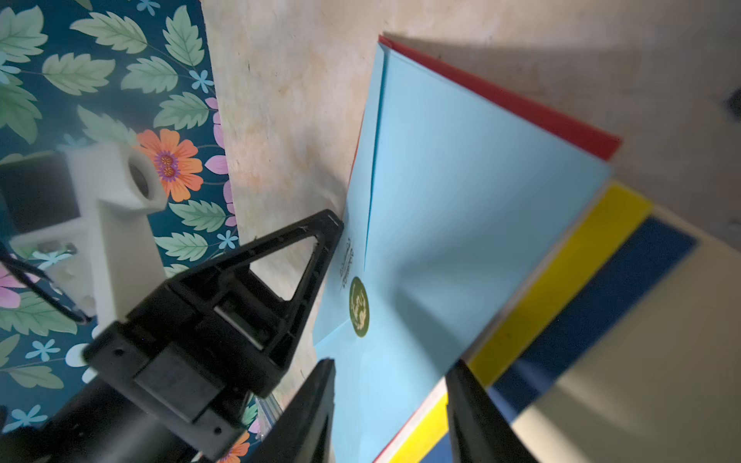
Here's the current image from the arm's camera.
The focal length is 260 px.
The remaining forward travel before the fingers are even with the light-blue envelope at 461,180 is 2.4 centimetres.
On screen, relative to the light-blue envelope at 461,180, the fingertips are lower.
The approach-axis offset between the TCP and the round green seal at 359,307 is 6.1 centimetres.
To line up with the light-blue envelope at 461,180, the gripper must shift right.
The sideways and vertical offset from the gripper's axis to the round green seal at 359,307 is 1.5 centimetres to the left and 2.7 centimetres down.
